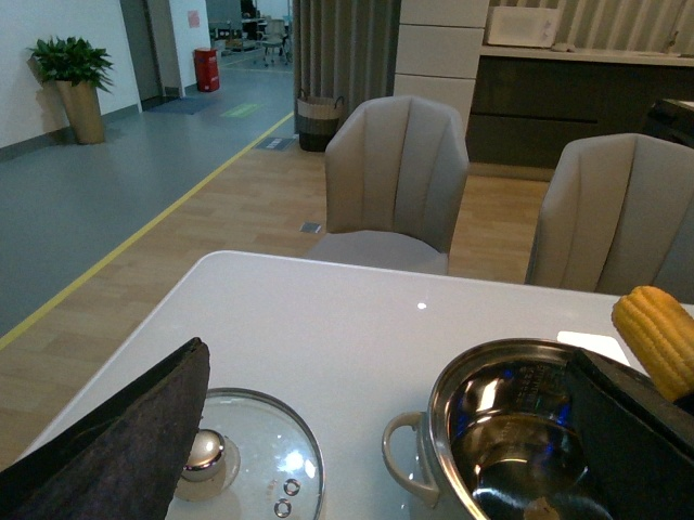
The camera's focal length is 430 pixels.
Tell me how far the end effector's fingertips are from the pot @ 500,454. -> 39.1 cm
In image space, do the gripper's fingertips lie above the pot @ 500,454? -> yes
